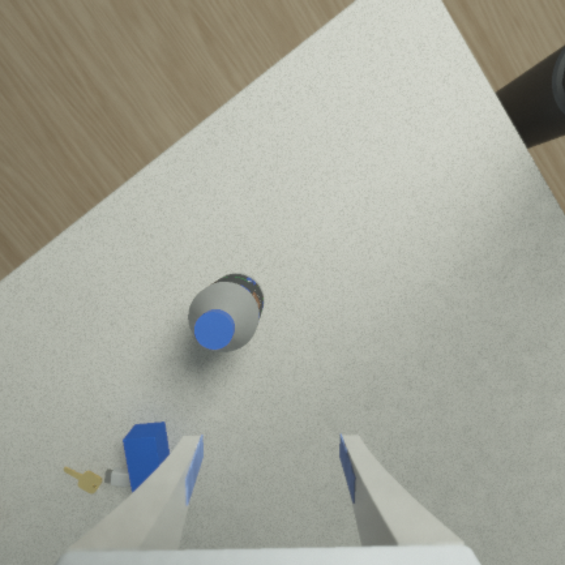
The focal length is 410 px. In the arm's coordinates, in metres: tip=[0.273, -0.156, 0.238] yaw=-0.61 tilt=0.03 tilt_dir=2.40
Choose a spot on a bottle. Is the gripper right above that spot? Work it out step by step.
Bottle: at (226, 304)
Going straight down, the gripper lands at: (281, 305)
Gap right in the picture ≈ -0.044 m
Gap up in the picture ≈ 0.023 m
Picture right, in the arm's axes = (cos(yaw), sin(yaw)) = (cos(-0.61), sin(-0.61)) = (0.820, -0.573)
Picture up, in the arm's axes = (-sin(yaw), cos(yaw)) = (0.573, 0.820)
Move = gap right · picture right + gap up · picture up = -0.044 · (0.820, -0.573) + 0.023 · (0.573, 0.820) = (-0.023, 0.044) m
Goal = tip + move = (0.273, -0.156) + (-0.023, 0.044) = (0.250, -0.112) m
Length of the move = √((-0.023)² + 0.044²) = 0.050 m
Lined up (within 0.02 m)? 0.050 ≥ 0.02, so no
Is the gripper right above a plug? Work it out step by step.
Plug: at (118, 476)
Going straight down, the gripper lands at: (281, 305)
Gap right in the picture ≈ -0.194 m
Gap up in the picture ≈ -0.213 m
Picture right, in the arm's axes = (cos(yaw), sin(yaw)) = (cos(-0.61), sin(-0.61)) = (0.820, -0.573)
Picture up, in the arm's axes = (-sin(yaw), cos(yaw)) = (0.573, 0.820)
Move = gap right · picture right + gap up · picture up = -0.194 · (0.820, -0.573) + (-0.213) · (0.573, 0.820) = (-0.281, -0.063) m
Goal = tip + move = (0.273, -0.156) + (-0.281, -0.063) = (-0.008, -0.219) m
Length of the move = √((-0.281)² + (-0.063)²) = 0.288 m
Lined up (within 0.02 m)? 0.288 ≥ 0.02, so no
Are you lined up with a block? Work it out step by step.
Block: at (145, 450)
Going straight down, the gripper lands at: (281, 305)
Gap right in the picture ≈ -0.151 m
Gap up in the picture ≈ -0.163 m
Picture right, in the arm's axes = (cos(yaw), sin(yaw)) = (cos(-0.61), sin(-0.61)) = (0.820, -0.573)
Picture up, in the arm's axes = (-sin(yaw), cos(yaw)) = (0.573, 0.820)
Move = gap right · picture right + gap up · picture up = -0.151 · (0.820, -0.573) + (-0.163) · (0.573, 0.820) = (-0.217, -0.047) m
Goal = tip + move = (0.273, -0.156) + (-0.217, -0.047) = (0.056, -0.203) m
Length of the move = √((-0.217)² + (-0.047)²) = 0.222 m
Lined up (within 0.02 m)? 0.222 ≥ 0.02, so no
